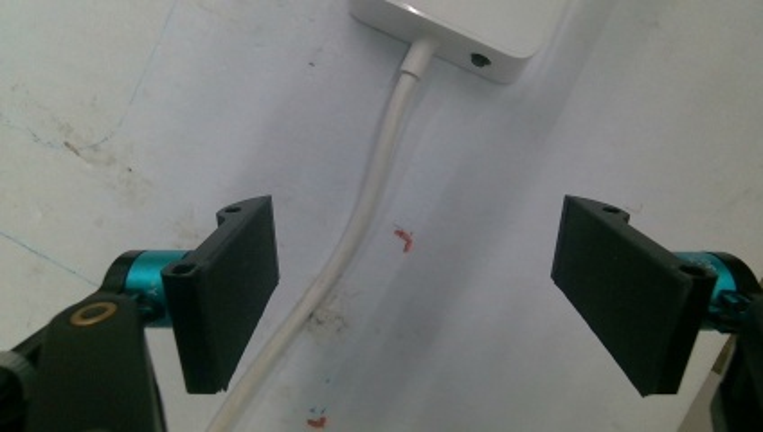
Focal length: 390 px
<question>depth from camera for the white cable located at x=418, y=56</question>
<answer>Around 17 centimetres</answer>
